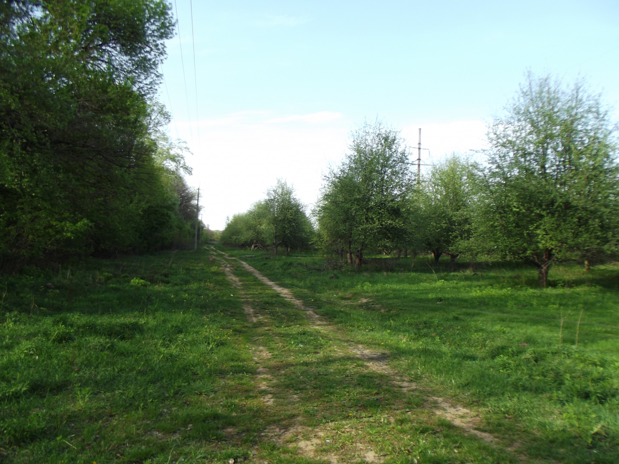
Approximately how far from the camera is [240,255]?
45.5m

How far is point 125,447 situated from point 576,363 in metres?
6.95

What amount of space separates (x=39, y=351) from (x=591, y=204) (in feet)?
58.1

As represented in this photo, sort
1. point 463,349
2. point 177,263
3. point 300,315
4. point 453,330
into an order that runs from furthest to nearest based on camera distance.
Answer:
1. point 177,263
2. point 300,315
3. point 453,330
4. point 463,349

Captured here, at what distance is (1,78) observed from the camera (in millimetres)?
8656

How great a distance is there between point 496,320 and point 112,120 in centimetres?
1277

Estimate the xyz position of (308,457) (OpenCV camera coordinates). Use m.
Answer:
(-0.01, 2.27, 3.71)

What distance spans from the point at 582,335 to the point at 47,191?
46.7 ft

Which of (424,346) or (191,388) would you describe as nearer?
(191,388)

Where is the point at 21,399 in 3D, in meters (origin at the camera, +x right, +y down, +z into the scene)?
(-3.58, 2.09, 4.59)

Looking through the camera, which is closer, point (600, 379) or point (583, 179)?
point (600, 379)

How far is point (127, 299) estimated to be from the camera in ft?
37.2

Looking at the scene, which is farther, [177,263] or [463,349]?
[177,263]

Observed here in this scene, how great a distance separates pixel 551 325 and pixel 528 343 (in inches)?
97.3

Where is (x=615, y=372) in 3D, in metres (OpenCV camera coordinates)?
(4.90, 2.25, 5.91)

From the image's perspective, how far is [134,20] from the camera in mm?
12086

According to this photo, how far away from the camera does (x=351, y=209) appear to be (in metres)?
22.9

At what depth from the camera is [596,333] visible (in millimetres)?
8820

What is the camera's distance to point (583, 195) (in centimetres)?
1455

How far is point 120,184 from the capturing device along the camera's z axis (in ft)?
41.3

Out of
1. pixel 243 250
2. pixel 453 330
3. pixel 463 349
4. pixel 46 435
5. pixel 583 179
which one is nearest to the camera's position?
pixel 46 435

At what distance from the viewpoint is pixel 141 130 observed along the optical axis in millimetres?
13062

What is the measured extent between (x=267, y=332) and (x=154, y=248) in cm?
3696
